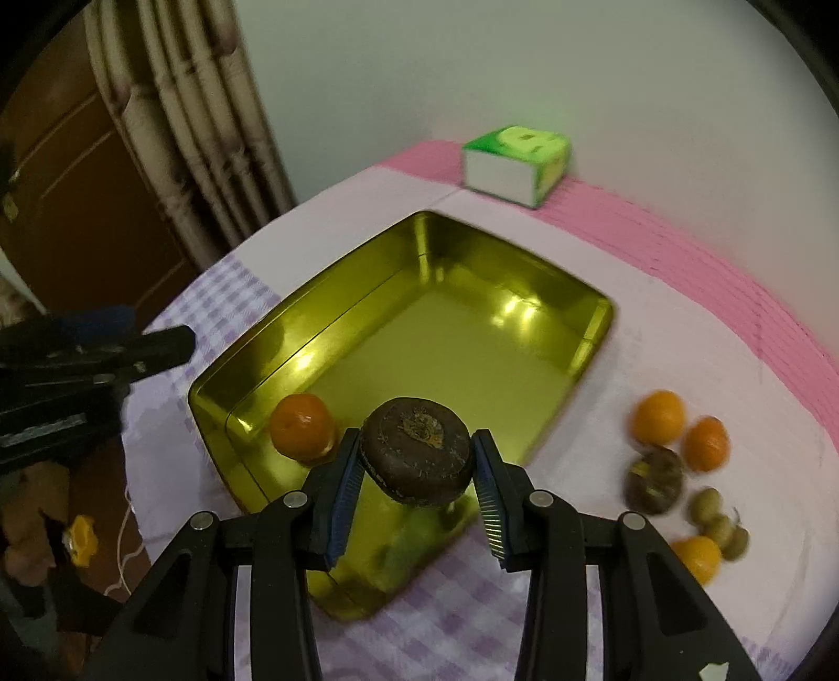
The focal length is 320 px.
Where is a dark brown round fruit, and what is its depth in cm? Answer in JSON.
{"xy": [417, 456], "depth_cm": 9.1}
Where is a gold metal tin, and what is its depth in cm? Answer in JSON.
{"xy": [598, 325], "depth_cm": 19.9}
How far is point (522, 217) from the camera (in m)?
0.32
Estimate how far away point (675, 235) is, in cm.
28.7
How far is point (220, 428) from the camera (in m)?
0.19
